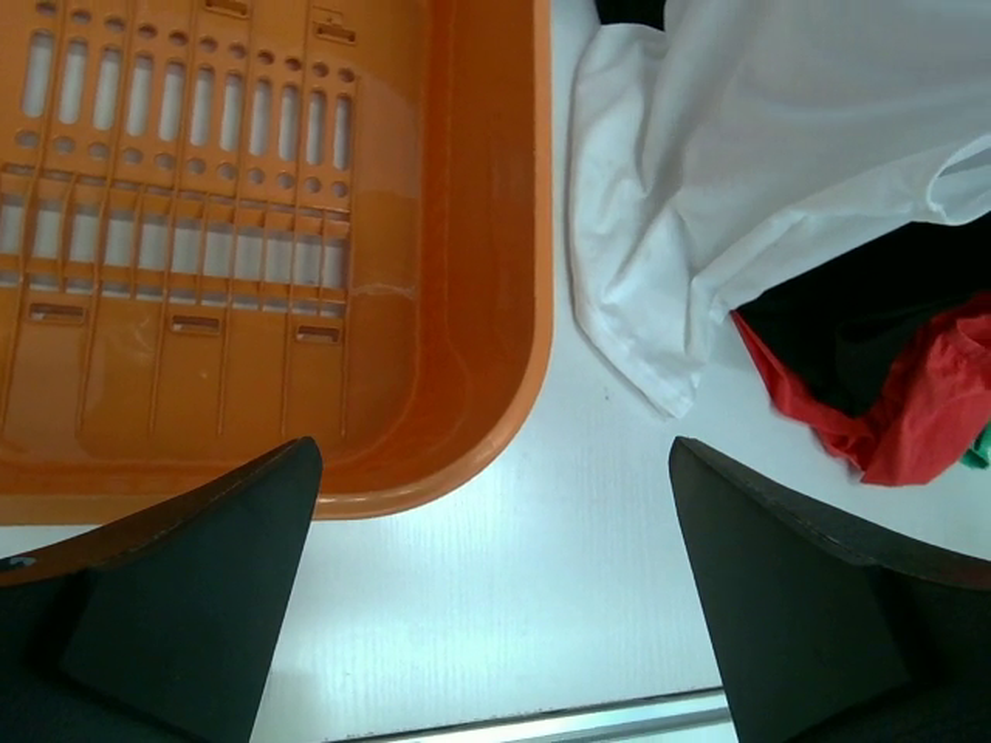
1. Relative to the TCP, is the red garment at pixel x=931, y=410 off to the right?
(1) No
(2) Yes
(2) Yes
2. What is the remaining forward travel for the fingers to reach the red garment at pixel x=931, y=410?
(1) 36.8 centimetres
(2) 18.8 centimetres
(2) 18.8 centimetres
